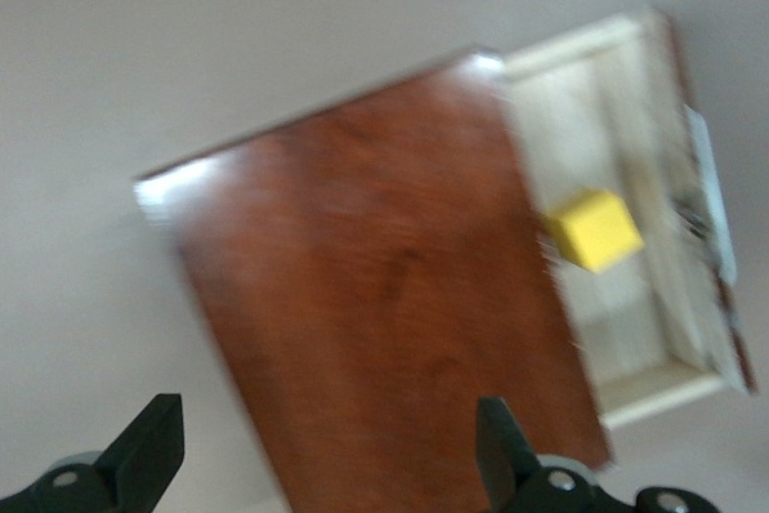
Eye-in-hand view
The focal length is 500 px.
<question>Which is closer to the end-of-arm tool, the drawer near (615, 151) or the block near (595, 231)?</question>
<answer>the block</answer>
